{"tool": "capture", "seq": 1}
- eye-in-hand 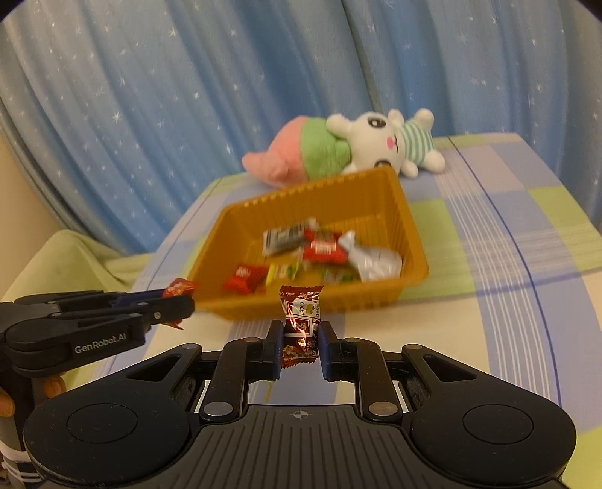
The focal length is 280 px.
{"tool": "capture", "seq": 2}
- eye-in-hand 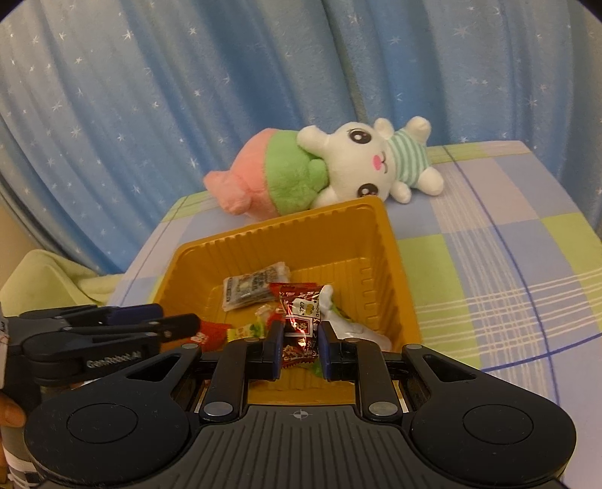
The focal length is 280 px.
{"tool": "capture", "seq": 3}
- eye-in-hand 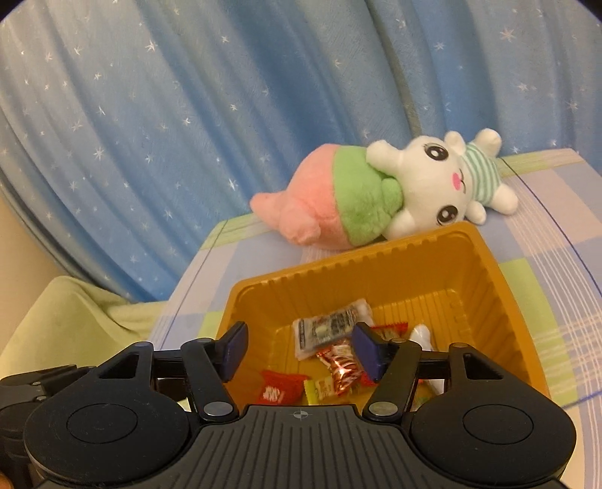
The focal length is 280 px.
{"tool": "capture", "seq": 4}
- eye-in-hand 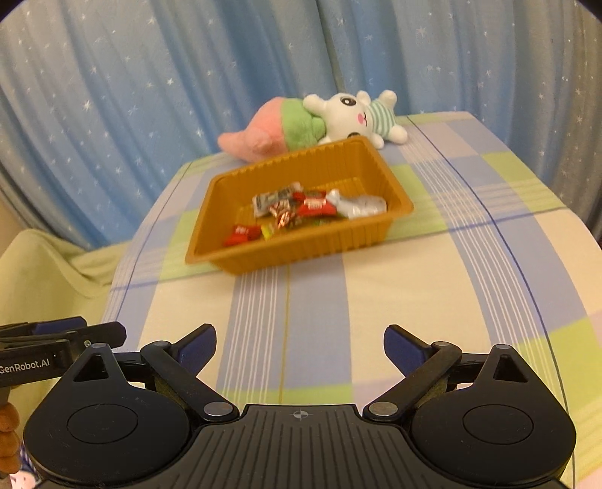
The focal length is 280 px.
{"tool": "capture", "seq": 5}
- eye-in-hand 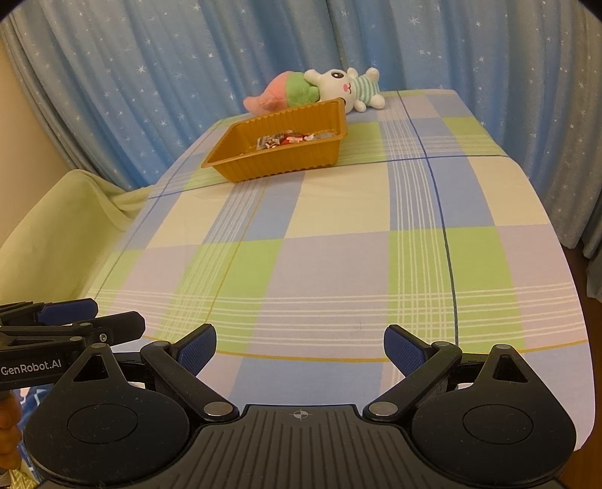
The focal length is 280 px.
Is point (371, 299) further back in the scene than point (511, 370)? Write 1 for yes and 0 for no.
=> 1
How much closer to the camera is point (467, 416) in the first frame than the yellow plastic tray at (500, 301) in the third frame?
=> 0.123 m.
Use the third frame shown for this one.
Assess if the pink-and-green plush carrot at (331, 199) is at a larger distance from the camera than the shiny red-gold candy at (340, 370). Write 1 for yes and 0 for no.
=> 1
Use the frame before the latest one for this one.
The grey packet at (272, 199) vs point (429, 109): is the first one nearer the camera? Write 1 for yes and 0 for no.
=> 1
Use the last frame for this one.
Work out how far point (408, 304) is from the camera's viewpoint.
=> 0.281 m.
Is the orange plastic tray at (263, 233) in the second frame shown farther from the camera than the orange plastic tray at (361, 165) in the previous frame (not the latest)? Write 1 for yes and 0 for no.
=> 0
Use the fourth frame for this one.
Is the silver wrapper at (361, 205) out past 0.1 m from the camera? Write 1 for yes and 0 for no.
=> 1
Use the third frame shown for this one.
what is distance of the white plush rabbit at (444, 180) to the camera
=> 0.278 m.
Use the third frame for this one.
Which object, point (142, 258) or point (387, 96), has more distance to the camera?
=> Point (142, 258).
